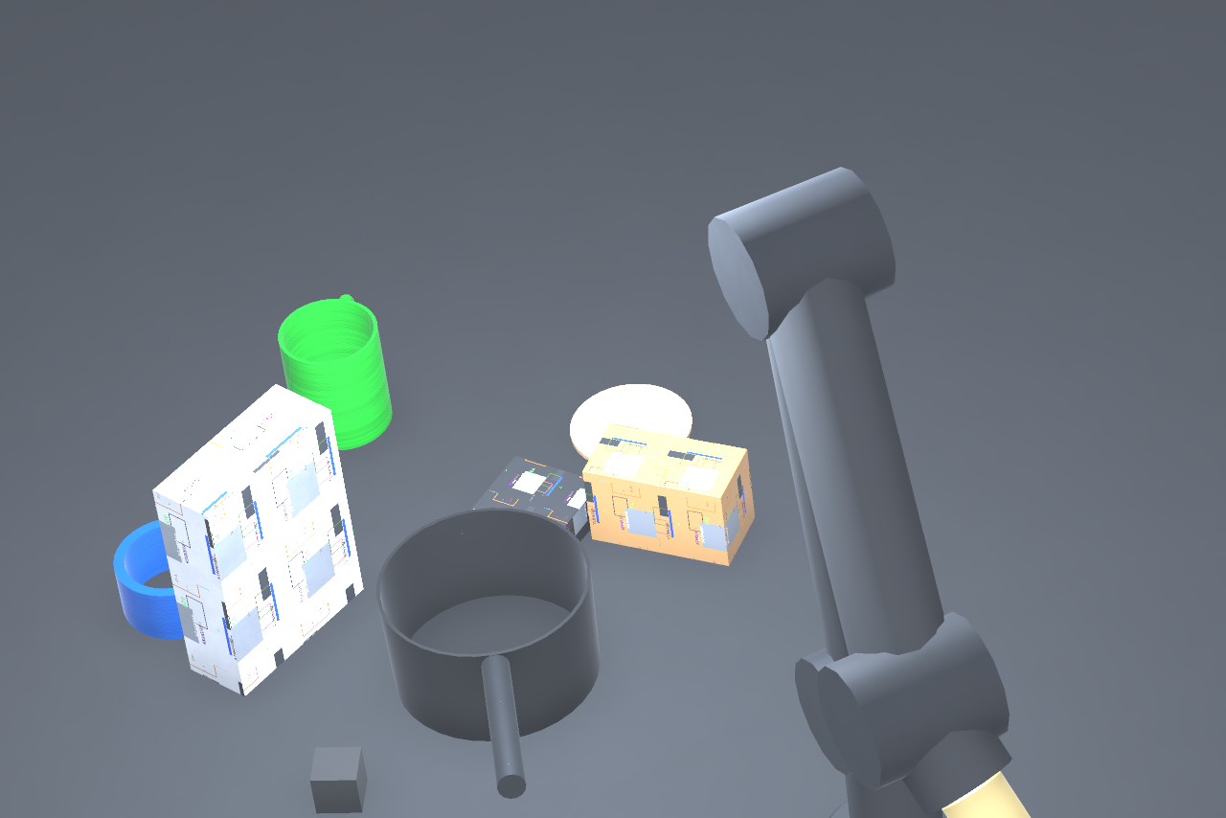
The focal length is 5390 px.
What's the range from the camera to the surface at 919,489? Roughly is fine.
Approximately 14 feet.

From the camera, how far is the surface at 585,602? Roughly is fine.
Approximately 14 feet.

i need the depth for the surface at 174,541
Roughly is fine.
Approximately 14 feet.

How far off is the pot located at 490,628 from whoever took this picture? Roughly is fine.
Approximately 14 feet.

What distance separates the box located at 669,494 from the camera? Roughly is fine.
Approximately 14 feet.

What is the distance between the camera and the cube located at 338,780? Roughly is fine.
Approximately 14 feet.

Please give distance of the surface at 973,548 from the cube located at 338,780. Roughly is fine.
Approximately 2 feet.

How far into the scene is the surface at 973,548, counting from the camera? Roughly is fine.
Approximately 14 feet.

